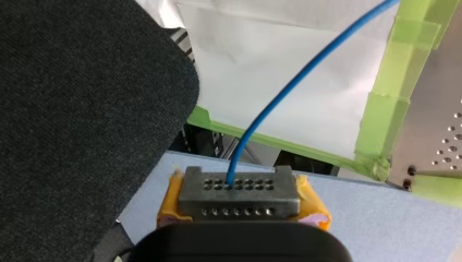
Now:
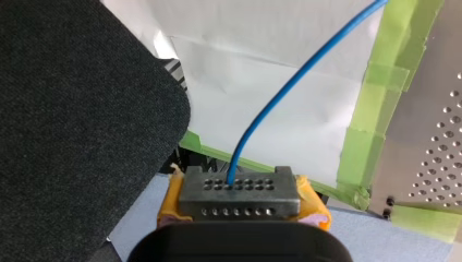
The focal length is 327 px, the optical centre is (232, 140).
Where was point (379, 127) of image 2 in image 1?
[404, 90]
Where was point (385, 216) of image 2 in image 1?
[405, 187]
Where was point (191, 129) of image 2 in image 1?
[200, 104]
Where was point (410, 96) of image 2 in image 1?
[440, 54]
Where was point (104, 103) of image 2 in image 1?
[110, 75]
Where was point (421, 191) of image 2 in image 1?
[445, 158]
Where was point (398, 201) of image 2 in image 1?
[420, 170]
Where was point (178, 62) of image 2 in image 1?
[185, 32]
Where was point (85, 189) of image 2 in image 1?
[95, 165]
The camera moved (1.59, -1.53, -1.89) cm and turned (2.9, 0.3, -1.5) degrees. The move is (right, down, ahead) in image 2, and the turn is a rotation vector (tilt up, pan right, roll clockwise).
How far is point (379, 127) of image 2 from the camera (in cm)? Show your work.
In image 1: (404, 90)
Lens distortion: small
Without the rotation = (404, 90) rotated by (-2.9, -0.3, 1.5) degrees = (402, 111)
Parallax in x = 402 − 379 = 23 px
Pixels from centre = 402 − 232 = 170 px
Depth = (focal length × move right − pixels from centre × move ahead) / parallax = (327 × 1.59 − 170 × (-1.89)) / 23 = (519.93 − (-321.3)) / 23 = 841.23 / 23 = 36.6 cm
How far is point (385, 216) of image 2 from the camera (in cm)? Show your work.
In image 1: (405, 187)
Lens distortion: small
Without the rotation = (405, 187) rotated by (-2.9, -0.3, 1.5) degrees = (403, 208)
Parallax in x = 403 − 385 = 18 px
Pixels from centre = 403 − 232 = 171 px
Depth = (focal length × move right − pixels from centre × move ahead) / parallax = (327 × 1.59 − 171 × (-1.89)) / 18 = (519.93 − (-323.19)) / 18 = 843.12 / 18 = 46.8 cm
